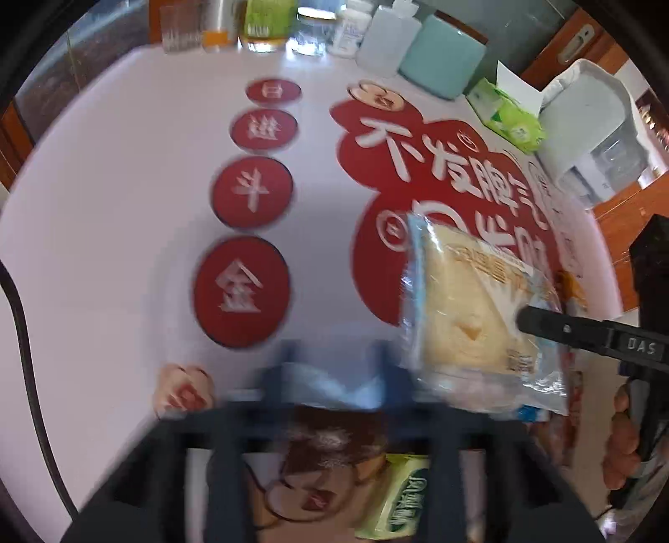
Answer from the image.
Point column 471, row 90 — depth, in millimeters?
Looks like 314 mm.
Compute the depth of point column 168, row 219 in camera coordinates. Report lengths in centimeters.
About 12.9 cm.
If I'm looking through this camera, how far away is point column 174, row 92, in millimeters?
It's roughly 164 mm from the lens.
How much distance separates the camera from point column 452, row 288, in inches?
Its depth is about 5.2 in.
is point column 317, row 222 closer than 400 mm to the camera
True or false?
True.
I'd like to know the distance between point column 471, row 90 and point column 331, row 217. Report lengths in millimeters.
I'd say 423 mm.
